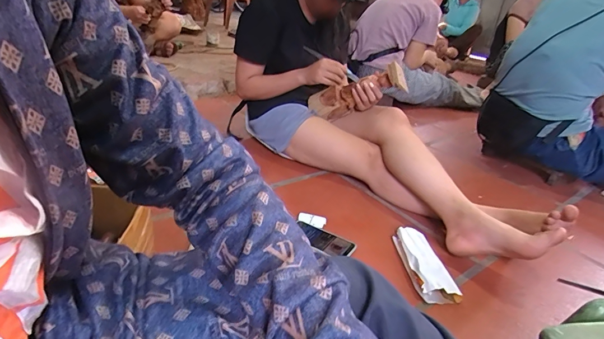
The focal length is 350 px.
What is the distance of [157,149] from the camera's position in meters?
0.267

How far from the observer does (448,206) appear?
31.93 inches

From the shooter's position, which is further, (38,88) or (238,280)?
(238,280)

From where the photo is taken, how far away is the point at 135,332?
0.935 feet

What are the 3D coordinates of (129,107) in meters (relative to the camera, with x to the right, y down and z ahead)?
(-0.120, -0.043, 0.245)

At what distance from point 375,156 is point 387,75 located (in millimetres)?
234

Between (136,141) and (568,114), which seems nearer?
(136,141)

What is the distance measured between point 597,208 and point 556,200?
0.103m

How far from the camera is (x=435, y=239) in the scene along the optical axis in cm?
86.4

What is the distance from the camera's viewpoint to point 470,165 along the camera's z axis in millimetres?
1310

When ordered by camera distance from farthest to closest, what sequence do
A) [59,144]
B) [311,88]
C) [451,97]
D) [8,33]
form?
[451,97] > [311,88] > [59,144] > [8,33]

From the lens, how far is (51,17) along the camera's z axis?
199mm

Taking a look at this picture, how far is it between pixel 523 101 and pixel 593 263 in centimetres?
53.3

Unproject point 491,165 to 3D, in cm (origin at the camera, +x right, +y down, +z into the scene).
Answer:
(68.6, -1.5, 128.0)

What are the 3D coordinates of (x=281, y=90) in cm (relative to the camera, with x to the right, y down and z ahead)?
(-6.4, -24.7, 111.2)

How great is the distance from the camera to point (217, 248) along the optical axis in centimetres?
28.8

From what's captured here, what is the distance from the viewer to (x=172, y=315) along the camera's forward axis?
0.970 ft

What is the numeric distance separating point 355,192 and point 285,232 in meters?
0.783

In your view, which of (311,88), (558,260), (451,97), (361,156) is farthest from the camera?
(451,97)

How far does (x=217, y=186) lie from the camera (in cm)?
29.6

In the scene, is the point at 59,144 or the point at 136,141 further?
the point at 136,141

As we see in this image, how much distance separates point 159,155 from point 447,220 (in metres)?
0.714

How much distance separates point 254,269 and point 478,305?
588 mm
